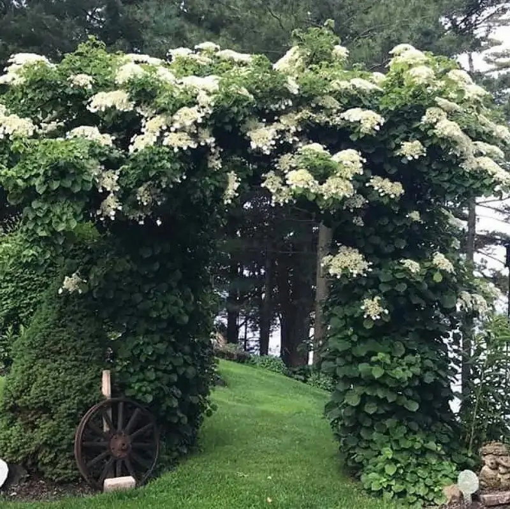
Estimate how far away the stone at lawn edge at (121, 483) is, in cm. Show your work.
Endpoints: (103, 486), (136, 482)
Real span ~ 23.6 cm
Span in pixels = sqrt((136 - 103)**2 + (486 - 482)**2) = 33 px
Focal length ~ 630 px
Distance from the camera = focal length * real span / span in pixels = 630 * 23.6 / 33 = 450.5 cm
